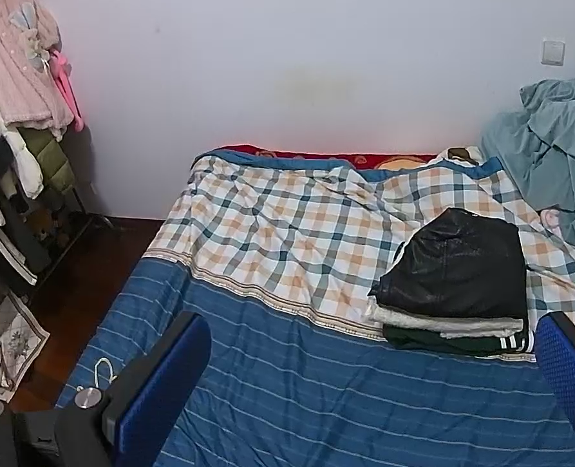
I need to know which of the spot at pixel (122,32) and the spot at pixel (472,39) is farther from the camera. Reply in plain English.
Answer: Between the spot at pixel (122,32) and the spot at pixel (472,39), the object deeper in the scene is the spot at pixel (122,32).
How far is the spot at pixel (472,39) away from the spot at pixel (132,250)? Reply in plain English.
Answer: Straight-line distance, the spot at pixel (472,39) to the spot at pixel (132,250): 171.1 cm.
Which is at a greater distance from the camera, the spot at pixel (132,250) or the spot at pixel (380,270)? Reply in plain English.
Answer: From the camera's viewpoint, the farther of the spot at pixel (132,250) and the spot at pixel (380,270) is the spot at pixel (132,250).
